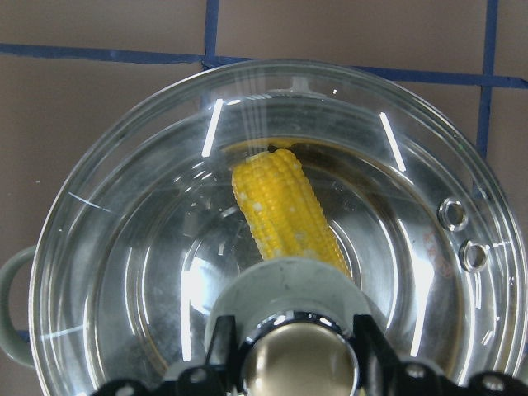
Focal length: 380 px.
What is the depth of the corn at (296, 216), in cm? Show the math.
True size ≈ 4.7 cm
Edges: (253, 237), (320, 206)
Size in pixels = √((320 - 253)² + (237 - 206)²) = 74 px
Depth = focal length × true size / size in pixels = 380 × 4.7 / 74 = 24.1 cm
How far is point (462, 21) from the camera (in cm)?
32.6
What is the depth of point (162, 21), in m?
0.312
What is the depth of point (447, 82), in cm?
32.8
